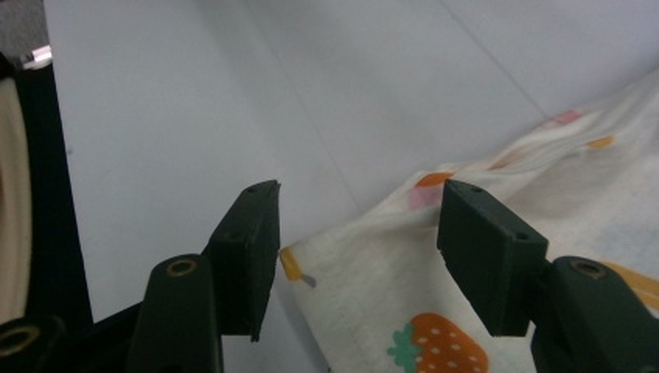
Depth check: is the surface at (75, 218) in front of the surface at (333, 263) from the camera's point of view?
no

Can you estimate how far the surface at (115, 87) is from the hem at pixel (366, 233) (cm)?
14.9

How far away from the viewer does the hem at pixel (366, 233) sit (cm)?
11.3

